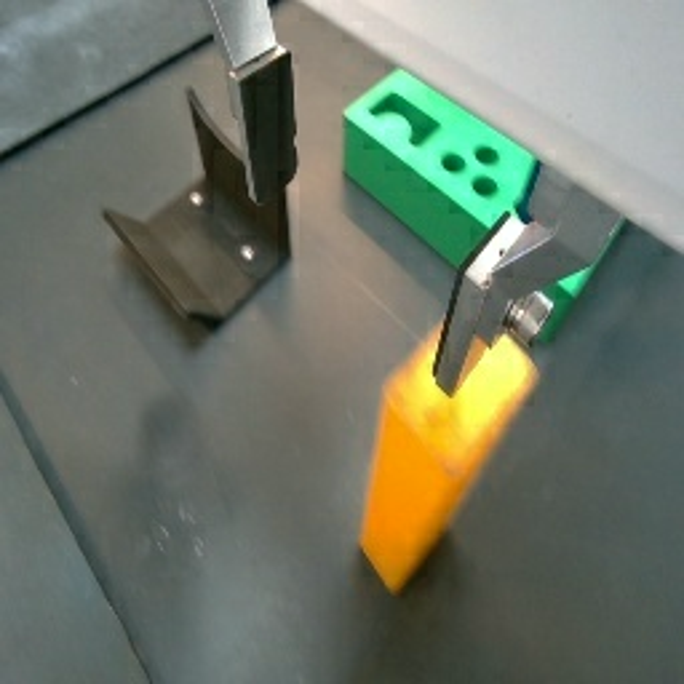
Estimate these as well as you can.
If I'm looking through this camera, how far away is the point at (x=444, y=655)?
0.207 m
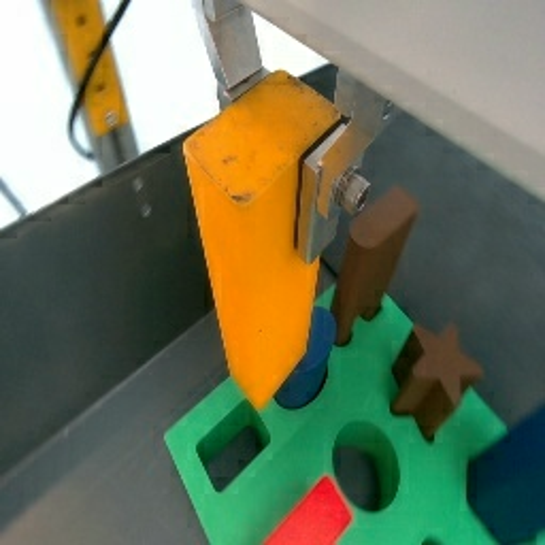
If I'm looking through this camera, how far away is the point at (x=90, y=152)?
0.333 m
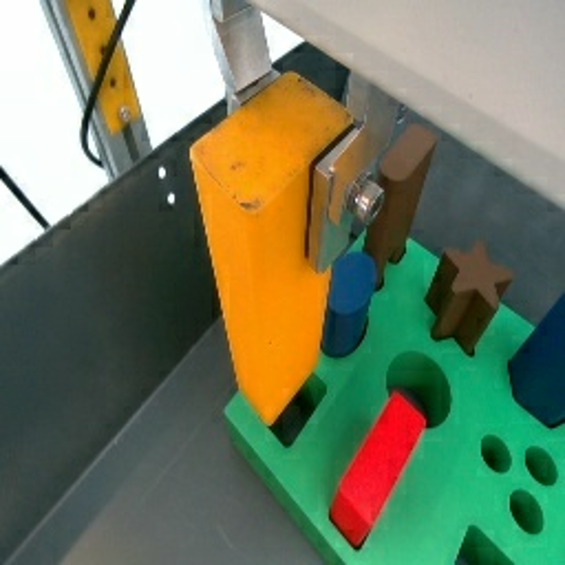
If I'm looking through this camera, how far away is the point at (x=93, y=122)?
0.305 m
